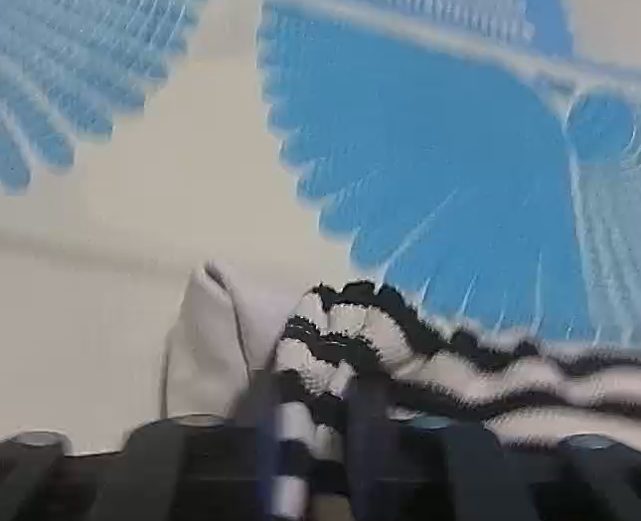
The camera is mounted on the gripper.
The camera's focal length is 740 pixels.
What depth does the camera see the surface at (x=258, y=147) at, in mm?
248 millimetres
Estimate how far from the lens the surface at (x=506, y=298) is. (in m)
0.248 metres
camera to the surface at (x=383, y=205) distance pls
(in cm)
25.2 centimetres
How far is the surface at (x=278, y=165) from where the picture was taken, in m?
0.247 metres
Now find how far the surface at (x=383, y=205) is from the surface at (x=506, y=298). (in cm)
5.3 centimetres
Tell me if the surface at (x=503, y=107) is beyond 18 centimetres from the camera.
Yes
